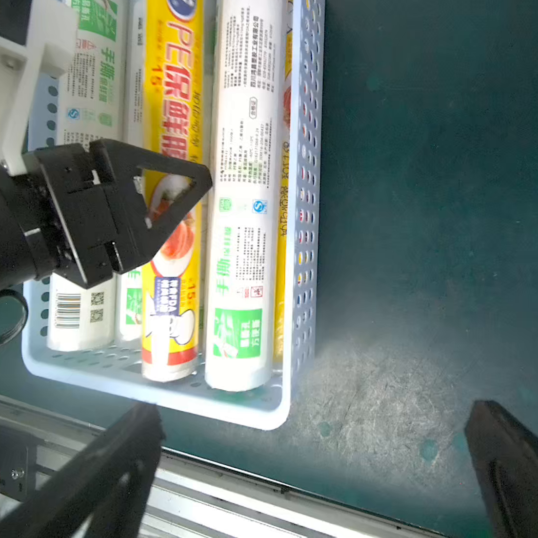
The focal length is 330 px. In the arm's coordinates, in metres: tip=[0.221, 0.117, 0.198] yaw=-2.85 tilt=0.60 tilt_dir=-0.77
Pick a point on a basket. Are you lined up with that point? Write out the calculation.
Basket: at (108, 370)
Going straight down, the gripper lands at: (377, 319)
Offset right in the picture: about -0.209 m
Offset up in the picture: about -0.041 m
Picture right, in the arm's axes = (cos(yaw), sin(yaw)) = (cos(-2.85), sin(-2.85)) = (-0.958, -0.287)
Picture up, in the arm's axes = (-sin(yaw), cos(yaw)) = (0.287, -0.958)
Move = offset right * picture right + offset up * picture up = -0.209 * (-0.958, -0.287) + (-0.041) * (0.287, -0.958) = (0.188, 0.099) m
Target = tip + move = (0.221, 0.117) + (0.188, 0.099) = (0.409, 0.216) m
Distance to move = sqrt(0.188^2 + 0.099^2) = 0.212 m
Lined up (within 0.02 m)? 0.212 >= 0.02, so no
